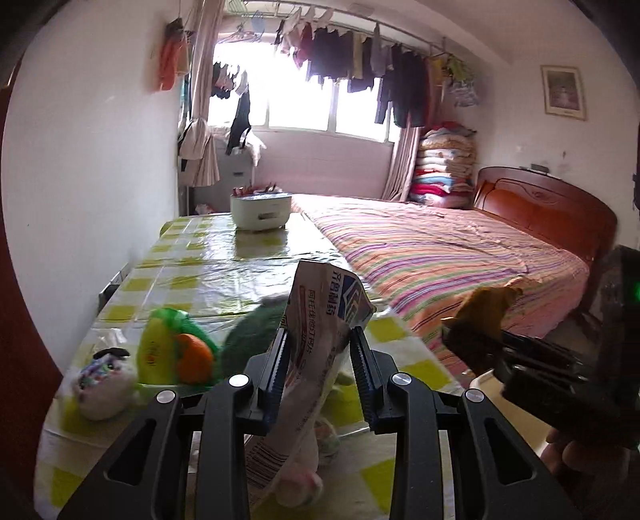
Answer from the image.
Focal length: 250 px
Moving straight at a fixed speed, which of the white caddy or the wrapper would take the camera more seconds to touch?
the white caddy
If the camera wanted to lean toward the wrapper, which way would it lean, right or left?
right
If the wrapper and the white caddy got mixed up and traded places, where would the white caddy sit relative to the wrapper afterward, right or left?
right
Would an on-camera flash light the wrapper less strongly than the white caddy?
no
